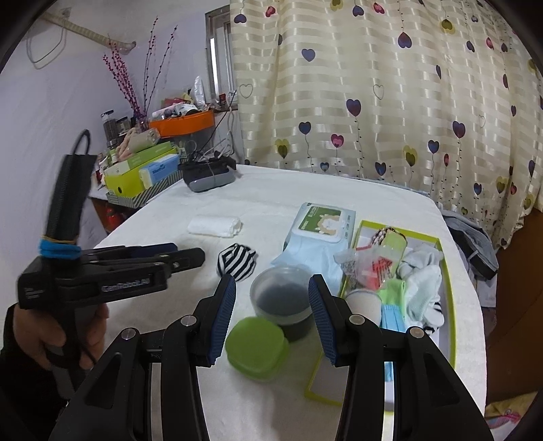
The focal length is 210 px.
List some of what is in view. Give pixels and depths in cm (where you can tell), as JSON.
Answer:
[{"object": "clear tub", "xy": [283, 302]}, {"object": "green lidded pot", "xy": [257, 353], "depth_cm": 14.8}, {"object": "sock ball", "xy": [235, 263], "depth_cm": 28.4}, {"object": "green-rimmed tray", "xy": [444, 271], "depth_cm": 22.1}]

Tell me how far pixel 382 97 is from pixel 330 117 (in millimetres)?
201

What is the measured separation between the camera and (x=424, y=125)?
0.49 meters

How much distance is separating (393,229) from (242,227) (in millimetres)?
270

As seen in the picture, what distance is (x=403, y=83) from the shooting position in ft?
1.48

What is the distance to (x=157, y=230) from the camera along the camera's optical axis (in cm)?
40.5

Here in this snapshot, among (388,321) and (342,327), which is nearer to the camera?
(342,327)

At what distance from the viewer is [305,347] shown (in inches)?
7.88

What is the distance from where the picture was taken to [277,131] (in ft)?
2.25

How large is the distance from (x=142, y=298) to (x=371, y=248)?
316 mm

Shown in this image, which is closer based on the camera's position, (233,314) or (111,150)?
(233,314)

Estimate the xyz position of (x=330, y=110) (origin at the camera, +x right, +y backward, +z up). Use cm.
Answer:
(20.8, -61.5, 40.0)

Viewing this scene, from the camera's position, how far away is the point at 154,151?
62.1 cm

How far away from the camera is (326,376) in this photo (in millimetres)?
139

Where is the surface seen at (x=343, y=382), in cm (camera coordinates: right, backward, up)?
(5.9, -12.7, -12.5)

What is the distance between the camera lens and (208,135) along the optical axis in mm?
868

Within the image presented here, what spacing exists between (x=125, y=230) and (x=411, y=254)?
1.887ft

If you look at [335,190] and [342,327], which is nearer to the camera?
[342,327]
